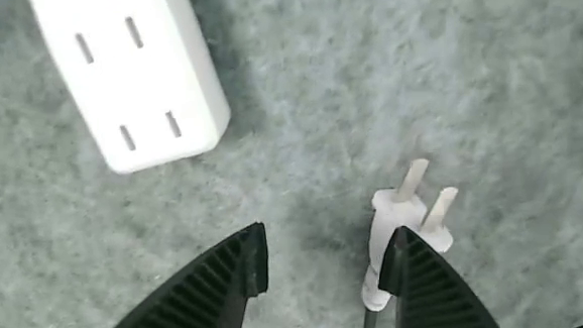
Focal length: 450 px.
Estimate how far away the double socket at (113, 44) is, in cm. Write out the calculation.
Physical size: about 3.3 cm
Opposite edges: (57, 67), (193, 12)
Size in the image = sqrt((193 - 57)^2 + (67 - 12)^2) = 147 px
Distance from the camera = focal length * physical size / size in the image = 450 * 3.3 / 147 = 10.1 cm
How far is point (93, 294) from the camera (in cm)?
15.3
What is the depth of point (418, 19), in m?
0.115
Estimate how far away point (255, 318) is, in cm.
15.9
